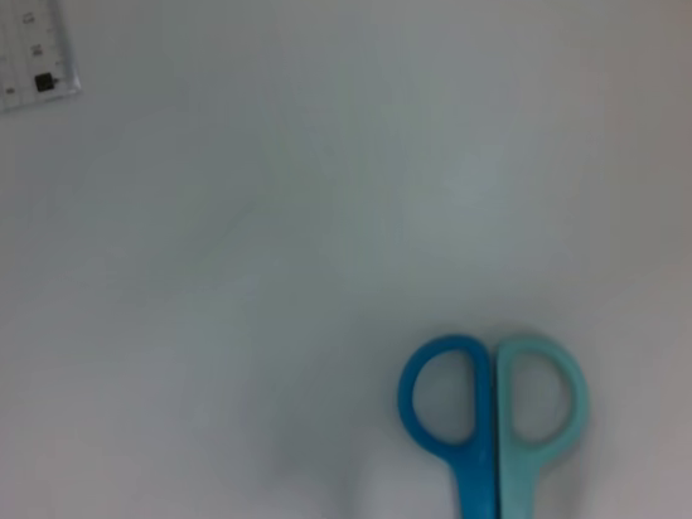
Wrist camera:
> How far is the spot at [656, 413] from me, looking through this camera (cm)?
21.9 centimetres.
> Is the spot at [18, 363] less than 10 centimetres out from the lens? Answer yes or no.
No.
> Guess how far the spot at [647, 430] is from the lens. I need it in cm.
21.9 centimetres.
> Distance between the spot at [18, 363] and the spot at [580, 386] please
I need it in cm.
16.1 centimetres.
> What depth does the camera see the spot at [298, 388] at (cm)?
22.2 centimetres.
